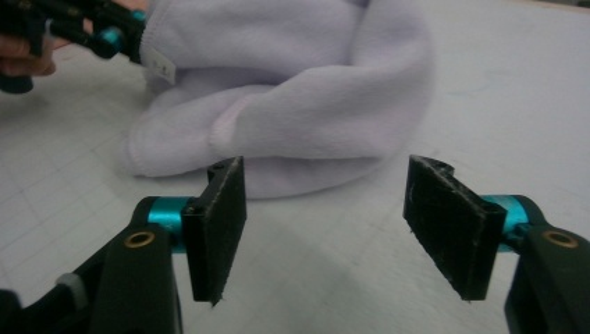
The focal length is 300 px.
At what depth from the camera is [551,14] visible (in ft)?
0.980

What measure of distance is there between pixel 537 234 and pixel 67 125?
0.298m

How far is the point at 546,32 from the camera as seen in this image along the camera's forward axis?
0.276 m

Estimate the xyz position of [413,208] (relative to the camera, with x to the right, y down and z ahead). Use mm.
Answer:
(40, 14, 100)

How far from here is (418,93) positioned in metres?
0.161

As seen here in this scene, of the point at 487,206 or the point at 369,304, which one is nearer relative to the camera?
the point at 487,206

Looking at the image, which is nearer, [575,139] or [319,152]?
[319,152]

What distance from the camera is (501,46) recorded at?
0.873 ft

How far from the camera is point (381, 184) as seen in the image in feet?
0.576

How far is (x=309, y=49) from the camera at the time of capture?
0.552 ft

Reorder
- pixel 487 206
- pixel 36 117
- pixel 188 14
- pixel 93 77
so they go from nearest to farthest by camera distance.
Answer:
1. pixel 487 206
2. pixel 188 14
3. pixel 36 117
4. pixel 93 77

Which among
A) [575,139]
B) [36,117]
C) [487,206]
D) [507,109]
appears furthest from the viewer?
[36,117]

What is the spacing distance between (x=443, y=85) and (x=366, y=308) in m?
0.182

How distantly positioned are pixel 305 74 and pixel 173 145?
91mm

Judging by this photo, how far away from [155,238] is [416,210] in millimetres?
76

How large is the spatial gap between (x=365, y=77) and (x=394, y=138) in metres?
0.038

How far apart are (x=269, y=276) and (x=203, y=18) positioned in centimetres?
13.9

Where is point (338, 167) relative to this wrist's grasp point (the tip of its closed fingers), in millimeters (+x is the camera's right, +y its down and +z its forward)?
(16, -6, 60)

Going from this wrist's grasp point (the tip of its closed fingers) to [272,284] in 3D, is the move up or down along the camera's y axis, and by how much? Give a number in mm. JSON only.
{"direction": "down", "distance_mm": 49}

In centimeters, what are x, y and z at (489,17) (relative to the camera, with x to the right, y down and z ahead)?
(19.9, -15.2, 30.6)

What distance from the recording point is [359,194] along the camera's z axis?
172mm

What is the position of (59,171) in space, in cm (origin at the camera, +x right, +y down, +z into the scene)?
(-16.2, 0.4, 20.6)

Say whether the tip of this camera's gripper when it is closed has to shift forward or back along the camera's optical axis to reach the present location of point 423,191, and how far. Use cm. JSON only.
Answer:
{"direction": "back", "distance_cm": 2.0}

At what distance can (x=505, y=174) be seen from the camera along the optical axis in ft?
0.567

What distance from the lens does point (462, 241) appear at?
0.074m

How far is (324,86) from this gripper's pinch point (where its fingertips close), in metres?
0.052
